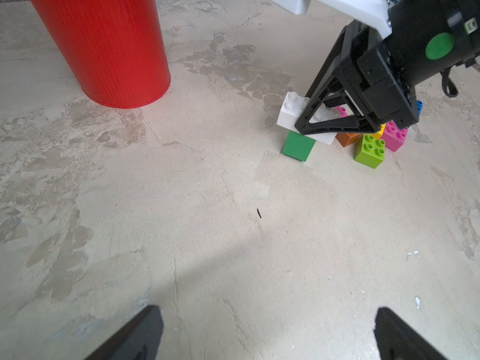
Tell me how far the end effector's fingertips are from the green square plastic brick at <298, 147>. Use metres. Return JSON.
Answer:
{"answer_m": 0.202}
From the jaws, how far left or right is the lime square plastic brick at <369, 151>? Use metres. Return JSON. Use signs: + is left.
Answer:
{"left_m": -0.127}
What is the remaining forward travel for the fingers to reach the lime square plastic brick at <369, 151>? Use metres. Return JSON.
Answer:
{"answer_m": 0.219}
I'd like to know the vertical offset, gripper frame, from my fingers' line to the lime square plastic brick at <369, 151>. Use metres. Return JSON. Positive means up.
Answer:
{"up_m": 0.002}
